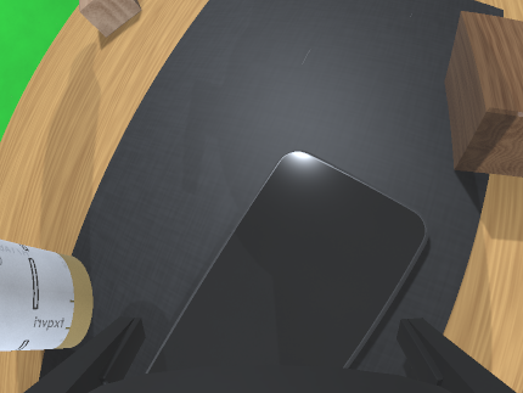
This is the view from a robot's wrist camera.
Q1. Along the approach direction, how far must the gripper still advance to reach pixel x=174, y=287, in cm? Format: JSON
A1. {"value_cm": 5.2}

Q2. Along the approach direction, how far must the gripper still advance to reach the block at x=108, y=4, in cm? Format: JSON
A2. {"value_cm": 17.1}

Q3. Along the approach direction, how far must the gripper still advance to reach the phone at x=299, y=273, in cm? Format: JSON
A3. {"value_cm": 3.2}

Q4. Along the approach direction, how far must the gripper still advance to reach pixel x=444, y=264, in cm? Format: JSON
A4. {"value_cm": 2.5}

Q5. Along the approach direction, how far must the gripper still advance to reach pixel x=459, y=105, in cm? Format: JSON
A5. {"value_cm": 3.7}

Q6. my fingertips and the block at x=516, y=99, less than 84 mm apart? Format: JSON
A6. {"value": false}

